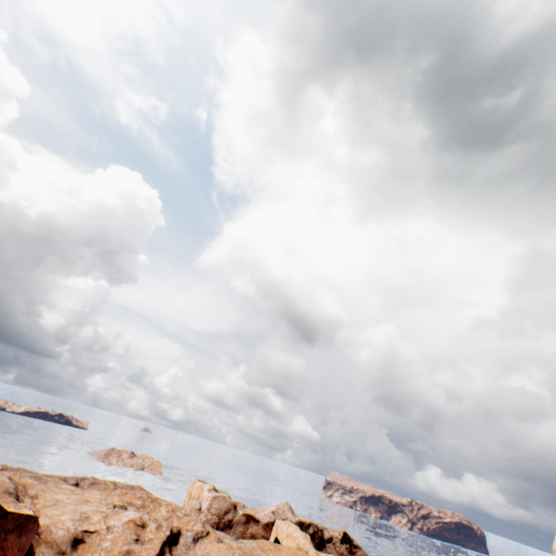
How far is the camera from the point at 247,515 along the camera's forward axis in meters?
55.8

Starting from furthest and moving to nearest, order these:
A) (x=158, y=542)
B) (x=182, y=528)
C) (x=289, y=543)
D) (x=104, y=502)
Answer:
1. (x=289, y=543)
2. (x=104, y=502)
3. (x=182, y=528)
4. (x=158, y=542)

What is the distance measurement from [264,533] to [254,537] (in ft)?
7.13

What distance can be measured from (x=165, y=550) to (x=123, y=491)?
3072 cm

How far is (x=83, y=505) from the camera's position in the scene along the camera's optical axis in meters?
33.8

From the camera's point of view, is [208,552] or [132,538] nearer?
[132,538]

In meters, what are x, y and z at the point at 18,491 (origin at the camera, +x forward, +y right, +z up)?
(28.44, -26.53, -21.82)

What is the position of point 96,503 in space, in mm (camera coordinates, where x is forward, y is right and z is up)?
(35969, -23436, -29168)

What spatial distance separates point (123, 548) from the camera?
26812 mm

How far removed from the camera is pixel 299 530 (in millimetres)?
53125

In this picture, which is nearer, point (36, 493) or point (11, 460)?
point (36, 493)

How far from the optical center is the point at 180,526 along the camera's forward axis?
35.2m

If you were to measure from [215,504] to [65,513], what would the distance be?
34.6 m

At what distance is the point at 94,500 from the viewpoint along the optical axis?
36.6 m

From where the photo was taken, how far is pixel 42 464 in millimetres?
78625

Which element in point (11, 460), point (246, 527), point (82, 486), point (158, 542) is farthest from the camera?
point (11, 460)

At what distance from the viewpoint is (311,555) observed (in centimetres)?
4425

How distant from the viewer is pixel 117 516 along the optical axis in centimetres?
3206

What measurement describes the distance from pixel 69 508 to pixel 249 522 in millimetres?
37440

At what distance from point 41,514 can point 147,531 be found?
10878 millimetres

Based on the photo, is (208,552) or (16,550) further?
(208,552)

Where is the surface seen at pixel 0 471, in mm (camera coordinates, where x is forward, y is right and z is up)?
(30906, -30858, -21490)

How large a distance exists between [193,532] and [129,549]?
10.8 metres
